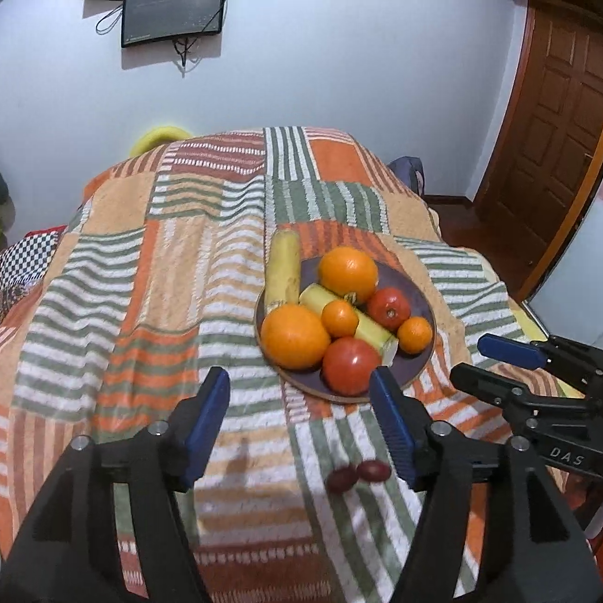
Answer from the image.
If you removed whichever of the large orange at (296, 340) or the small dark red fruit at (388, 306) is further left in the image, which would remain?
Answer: The small dark red fruit
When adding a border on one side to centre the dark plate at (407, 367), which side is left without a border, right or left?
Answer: Left
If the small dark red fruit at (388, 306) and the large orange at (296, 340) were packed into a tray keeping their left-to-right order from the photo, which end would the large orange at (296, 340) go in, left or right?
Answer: Left
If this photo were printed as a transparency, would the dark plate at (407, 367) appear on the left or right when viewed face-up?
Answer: Right
